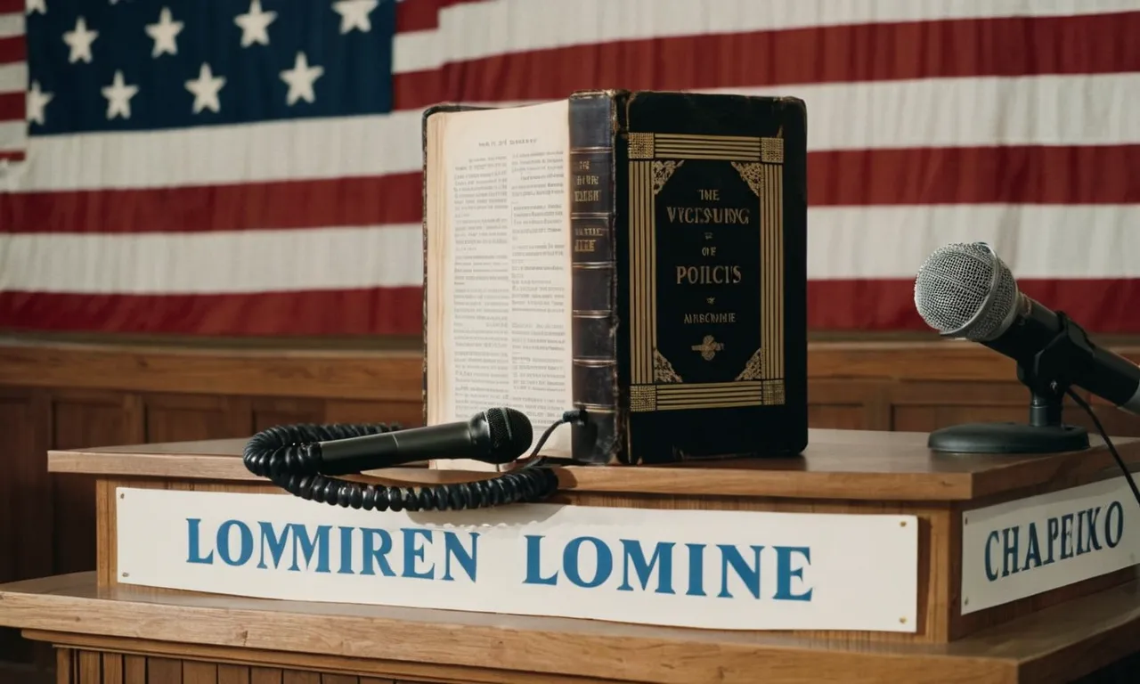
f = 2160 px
Among the black microphone cable at (310, 484) and the handheld microphone at (432, 443), which one is larger lengthwise? Format: JSON -> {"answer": "black microphone cable"}
What's the end-to-end length of the white sign panel at (532, 562) in centimeters? Format: JSON -> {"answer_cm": 56}
